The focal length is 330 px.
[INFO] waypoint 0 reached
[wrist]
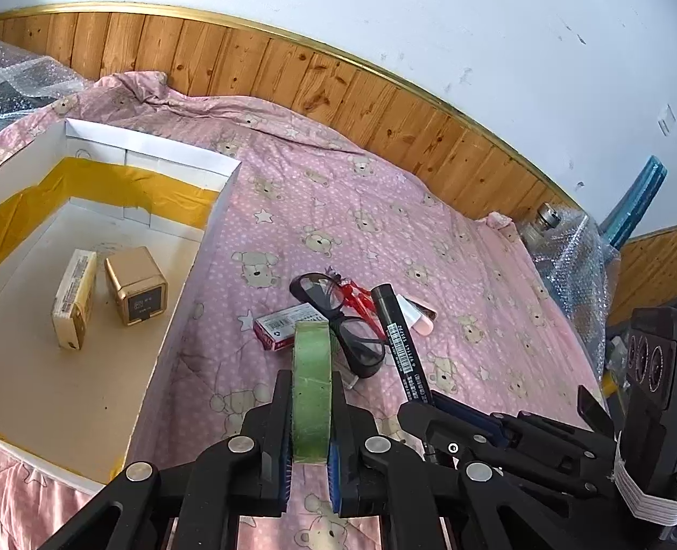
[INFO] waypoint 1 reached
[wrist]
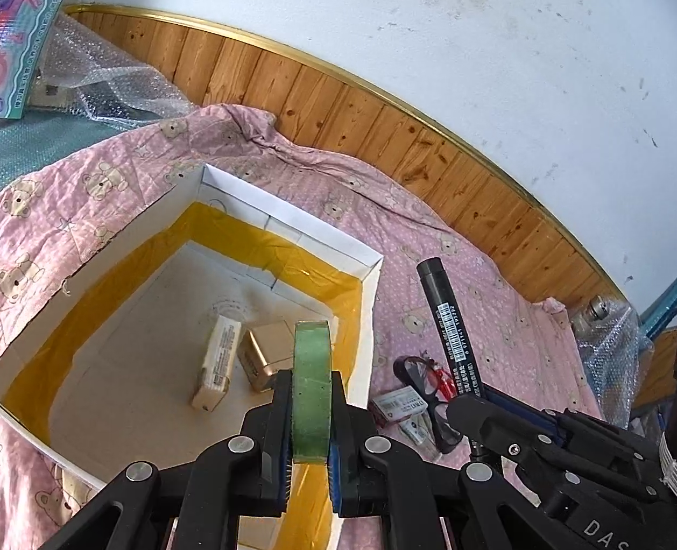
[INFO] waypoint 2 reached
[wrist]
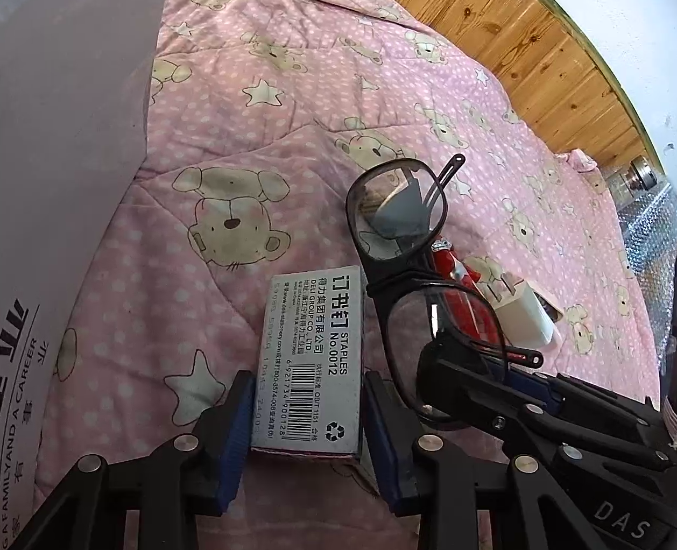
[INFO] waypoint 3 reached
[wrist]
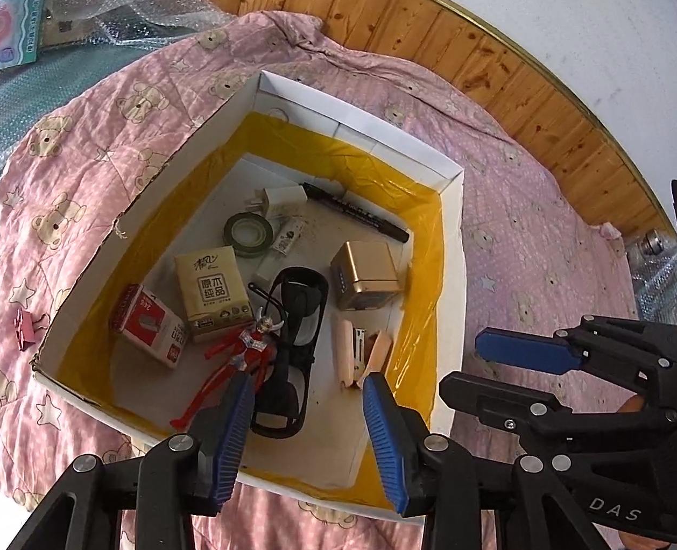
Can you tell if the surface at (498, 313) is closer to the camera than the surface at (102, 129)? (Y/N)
N
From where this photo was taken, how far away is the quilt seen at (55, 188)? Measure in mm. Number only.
258
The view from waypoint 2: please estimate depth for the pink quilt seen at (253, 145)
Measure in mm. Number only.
174
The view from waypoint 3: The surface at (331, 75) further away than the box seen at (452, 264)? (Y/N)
Y
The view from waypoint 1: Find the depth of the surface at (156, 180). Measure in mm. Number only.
425
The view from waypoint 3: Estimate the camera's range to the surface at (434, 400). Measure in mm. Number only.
199
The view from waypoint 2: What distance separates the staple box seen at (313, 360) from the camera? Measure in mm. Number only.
109
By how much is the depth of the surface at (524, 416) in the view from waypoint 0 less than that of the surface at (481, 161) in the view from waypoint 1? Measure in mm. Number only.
486
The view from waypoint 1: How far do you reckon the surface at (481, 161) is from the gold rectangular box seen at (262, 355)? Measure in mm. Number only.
618
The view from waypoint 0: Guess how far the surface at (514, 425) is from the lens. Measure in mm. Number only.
152
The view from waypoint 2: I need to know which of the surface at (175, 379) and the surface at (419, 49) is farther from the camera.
surface at (419, 49)
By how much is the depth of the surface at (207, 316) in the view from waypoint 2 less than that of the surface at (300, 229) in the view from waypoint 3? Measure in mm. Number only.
215
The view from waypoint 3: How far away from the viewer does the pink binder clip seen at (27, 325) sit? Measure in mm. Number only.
191
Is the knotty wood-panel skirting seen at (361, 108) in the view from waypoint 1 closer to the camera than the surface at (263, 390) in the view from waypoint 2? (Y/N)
N
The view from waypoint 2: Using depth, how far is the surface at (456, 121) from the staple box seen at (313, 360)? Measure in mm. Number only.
336
